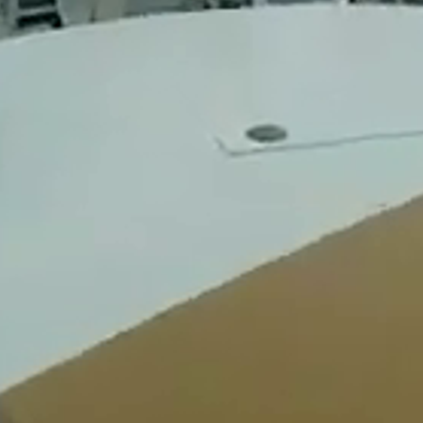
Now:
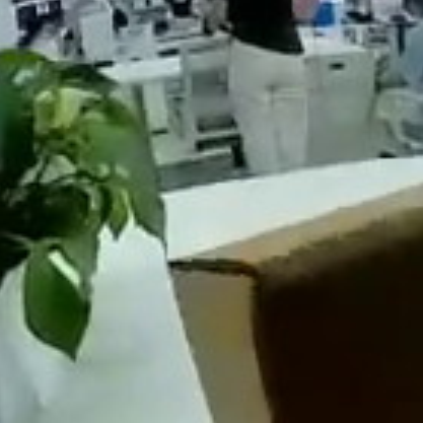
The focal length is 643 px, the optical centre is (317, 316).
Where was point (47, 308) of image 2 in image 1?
out of view
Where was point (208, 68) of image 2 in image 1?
out of view
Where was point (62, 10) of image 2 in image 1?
out of view
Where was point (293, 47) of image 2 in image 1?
out of view
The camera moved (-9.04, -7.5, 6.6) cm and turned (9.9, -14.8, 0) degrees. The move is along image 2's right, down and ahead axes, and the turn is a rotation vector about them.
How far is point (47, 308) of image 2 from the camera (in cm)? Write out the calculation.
Same point in image 1: out of view, so can't triangulate
Depth ≈ 36.4 cm
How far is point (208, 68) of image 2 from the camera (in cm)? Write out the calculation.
Same point in image 1: out of view, so can't triangulate
Depth ≈ 272.5 cm
